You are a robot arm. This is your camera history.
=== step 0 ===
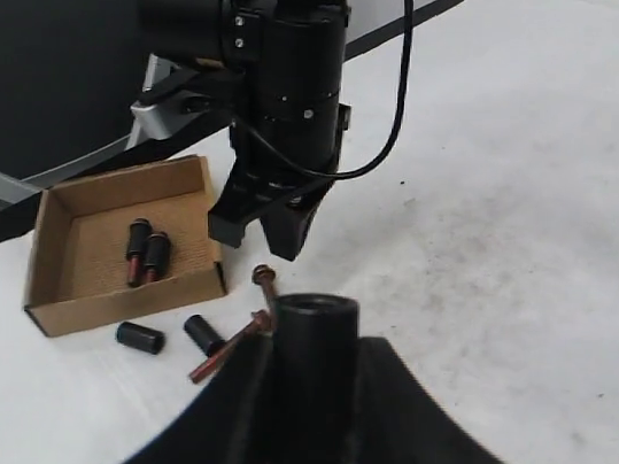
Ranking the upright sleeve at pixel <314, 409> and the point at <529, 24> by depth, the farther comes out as the point at <529, 24>.
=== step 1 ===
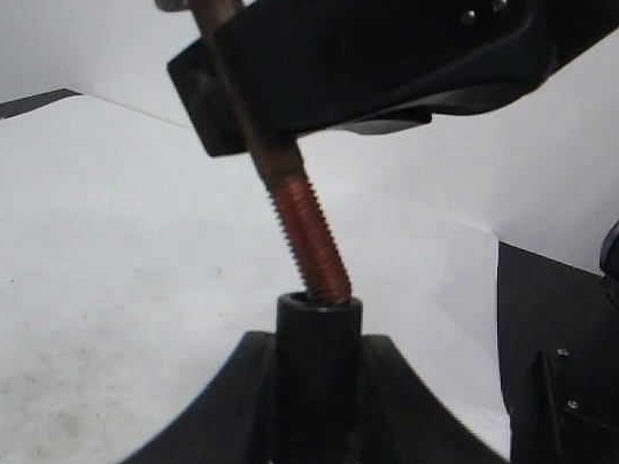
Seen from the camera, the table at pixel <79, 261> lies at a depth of 460 mm.
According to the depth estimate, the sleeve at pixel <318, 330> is 108 mm from the camera.
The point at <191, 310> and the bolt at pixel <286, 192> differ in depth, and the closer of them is the bolt at pixel <286, 192>.
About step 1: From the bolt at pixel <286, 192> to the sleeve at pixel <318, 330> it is 27 mm.
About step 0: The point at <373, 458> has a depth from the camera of 94 mm.
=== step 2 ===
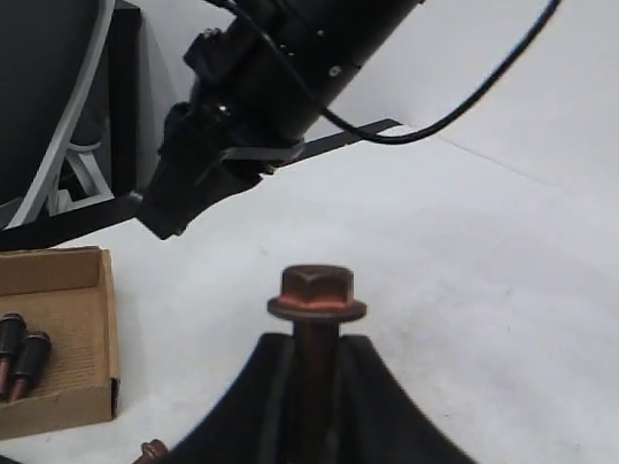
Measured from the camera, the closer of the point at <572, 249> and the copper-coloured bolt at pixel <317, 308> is the copper-coloured bolt at pixel <317, 308>.
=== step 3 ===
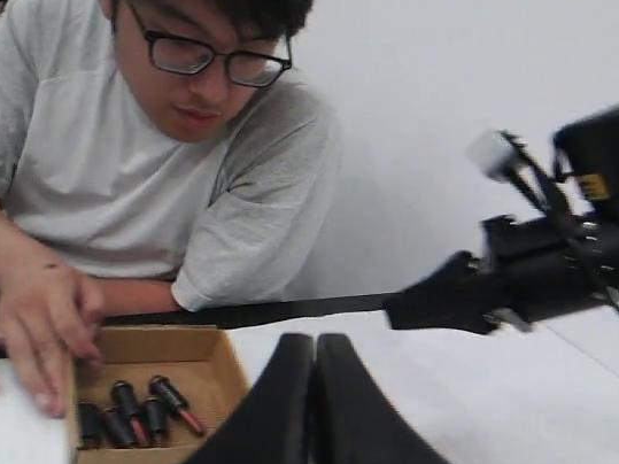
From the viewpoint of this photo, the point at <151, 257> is 700 mm away.
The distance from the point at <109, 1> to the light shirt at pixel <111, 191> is 228 mm.
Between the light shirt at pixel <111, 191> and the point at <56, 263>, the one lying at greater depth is the light shirt at pixel <111, 191>.
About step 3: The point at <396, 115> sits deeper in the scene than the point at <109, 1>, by 533 mm.
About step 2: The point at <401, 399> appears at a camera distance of 90 mm.
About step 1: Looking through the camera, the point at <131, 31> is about 705 mm away.
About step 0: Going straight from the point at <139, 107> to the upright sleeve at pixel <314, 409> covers 278 mm.
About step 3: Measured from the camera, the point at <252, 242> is 644 mm away.
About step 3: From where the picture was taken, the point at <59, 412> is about 476 mm away.
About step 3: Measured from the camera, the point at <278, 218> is 630 mm away.
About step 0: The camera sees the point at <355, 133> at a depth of 623 mm.
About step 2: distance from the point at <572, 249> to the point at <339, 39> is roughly 526 mm
